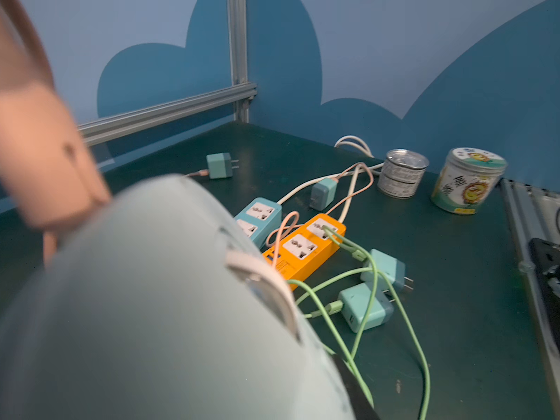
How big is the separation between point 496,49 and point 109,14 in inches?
27.16

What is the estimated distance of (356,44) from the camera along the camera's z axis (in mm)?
546

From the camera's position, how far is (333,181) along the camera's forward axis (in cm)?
40.6

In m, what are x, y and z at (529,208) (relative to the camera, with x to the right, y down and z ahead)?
(0.469, -0.003, 0.448)

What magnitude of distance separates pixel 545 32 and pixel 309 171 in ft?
1.439

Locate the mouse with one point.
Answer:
[127, 309]

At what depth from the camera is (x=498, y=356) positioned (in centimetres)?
23.7

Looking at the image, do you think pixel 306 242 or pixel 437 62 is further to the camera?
pixel 437 62

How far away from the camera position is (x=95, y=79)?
1.428ft

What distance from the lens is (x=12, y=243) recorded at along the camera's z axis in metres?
0.301

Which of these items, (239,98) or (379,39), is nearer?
(379,39)

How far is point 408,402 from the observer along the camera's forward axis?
7.81 inches

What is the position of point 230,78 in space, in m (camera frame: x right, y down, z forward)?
(-0.141, -0.343, 0.684)

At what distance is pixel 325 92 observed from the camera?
0.619m

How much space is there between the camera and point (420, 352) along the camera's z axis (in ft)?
0.744

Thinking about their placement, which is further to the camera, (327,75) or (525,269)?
(327,75)

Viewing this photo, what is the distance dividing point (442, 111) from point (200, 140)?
54.8 cm

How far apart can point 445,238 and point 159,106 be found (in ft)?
1.957
